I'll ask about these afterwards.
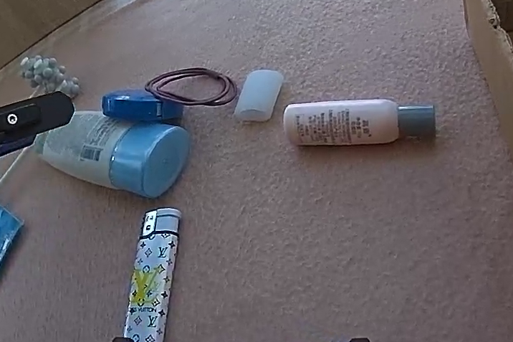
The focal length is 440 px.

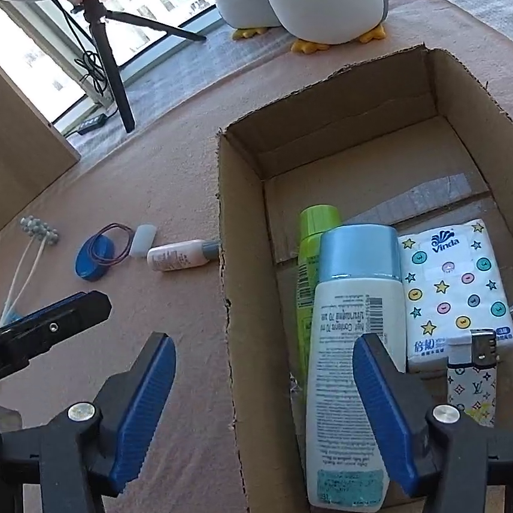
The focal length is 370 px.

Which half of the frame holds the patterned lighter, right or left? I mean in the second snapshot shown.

Right.

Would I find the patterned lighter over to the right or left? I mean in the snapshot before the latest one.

Left.

